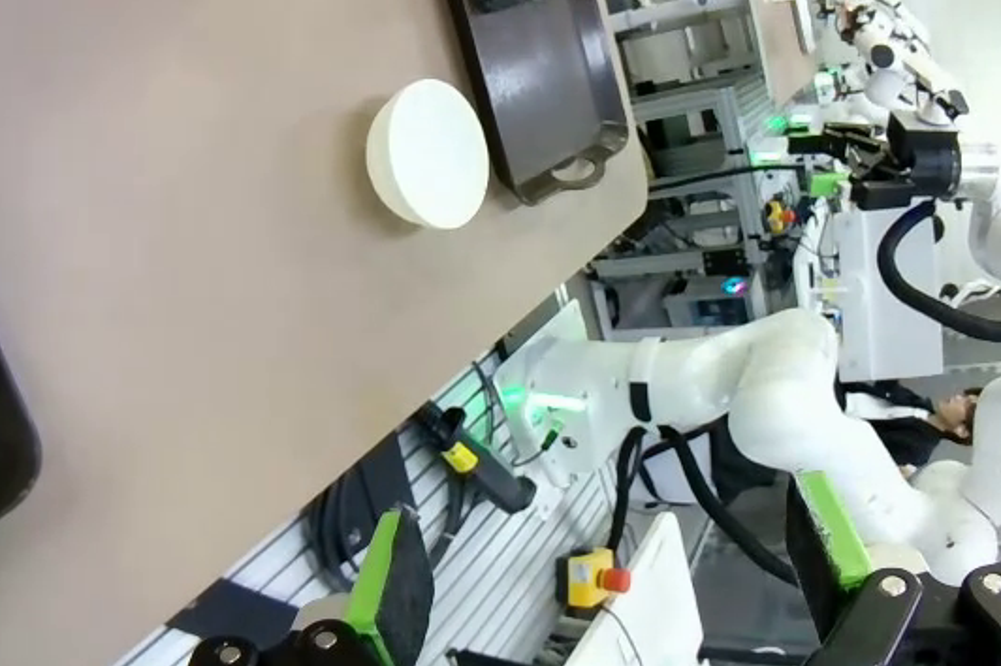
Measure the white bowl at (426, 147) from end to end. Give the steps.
True span ≈ 12.0 cm
Opposite edges: (397, 95), (462, 225)
Apparent span = √((462 - 397)² + (225 - 95)²) = 145 px
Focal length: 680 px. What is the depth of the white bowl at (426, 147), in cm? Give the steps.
Depth = focal length × true span / apparent span = 680 × 12.0 / 145 = 56.3 cm
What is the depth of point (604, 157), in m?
0.853
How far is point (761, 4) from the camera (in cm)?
204.8
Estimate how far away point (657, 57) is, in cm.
308.1
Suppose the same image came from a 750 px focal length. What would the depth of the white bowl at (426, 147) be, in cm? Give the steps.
Depth = focal length × true span / apparent span = 750 × 12.0 / 145 = 62.1 cm
